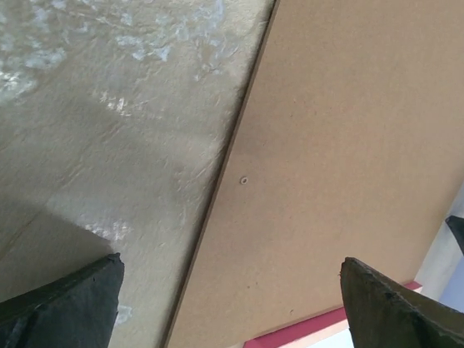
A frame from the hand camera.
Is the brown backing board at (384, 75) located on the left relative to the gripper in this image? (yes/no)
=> No
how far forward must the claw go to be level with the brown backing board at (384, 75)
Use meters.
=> Roughly 0.131 m
